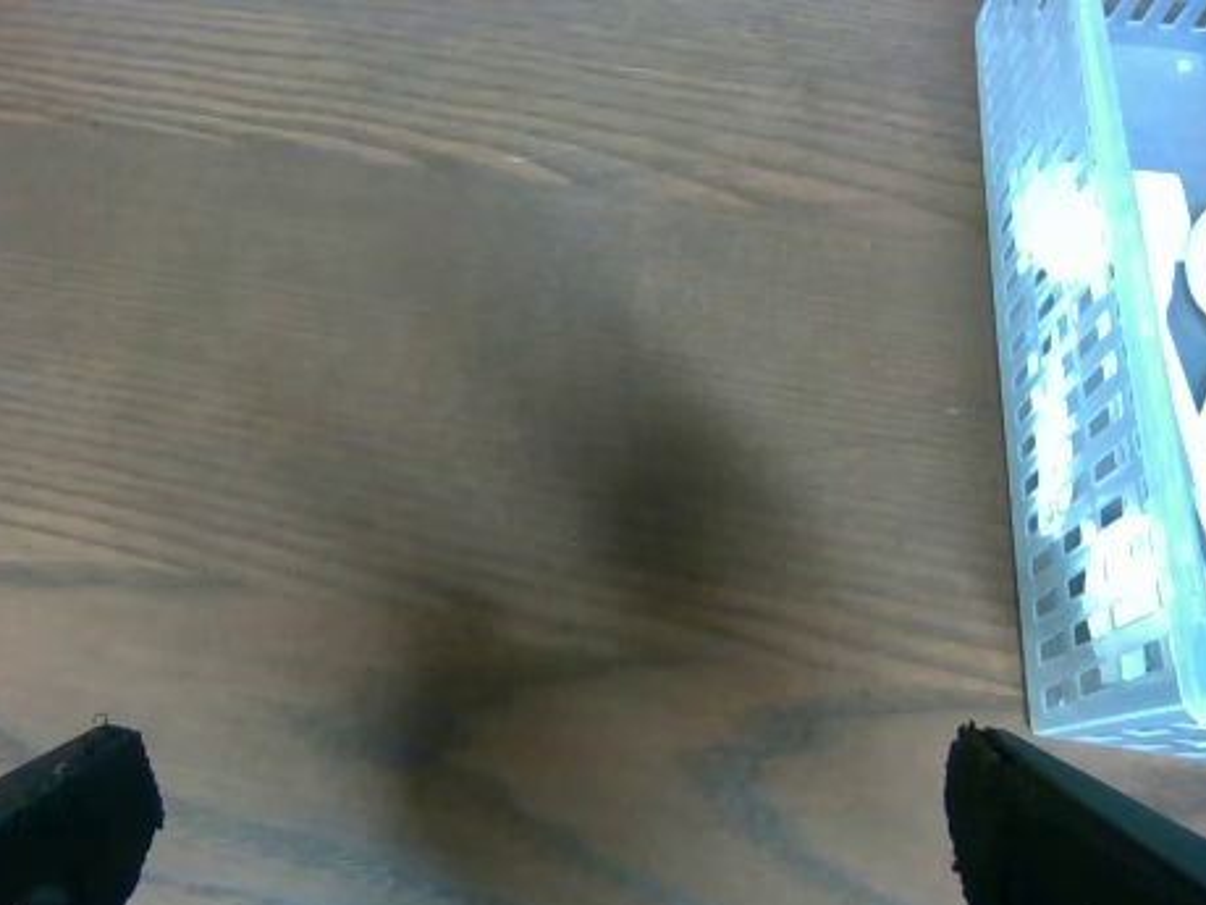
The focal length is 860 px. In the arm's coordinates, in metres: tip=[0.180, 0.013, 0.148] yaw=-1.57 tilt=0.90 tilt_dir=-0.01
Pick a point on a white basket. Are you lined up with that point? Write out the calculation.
White basket: pixel (1060, 473)
Where the gripper would land if lowered straight down: (529, 839)
Error right in the image ~ 0.156 m
Error up in the image ~ 0.098 m
Image right, in the arm's axes = (cos(yaw), sin(yaw)) = (cos(-1.57), sin(-1.57)) = (0.001, -1.000)
Image up, in the arm's axes = (-sin(yaw), cos(yaw)) = (1.000, 0.001)
Move = error right * image right + error up * image up = 0.156 * (0.001, -1.000) + 0.098 * (1.000, 0.001) = (0.098, -0.156) m
New position = tip + move = (0.180, 0.013) + (0.098, -0.156) = (0.278, -0.143) m
Length of the move = sqrt(0.098**2 + (-0.156)**2) = 0.184 m
Lined up (within 0.02 m)? 0.184 >= 0.02, so no
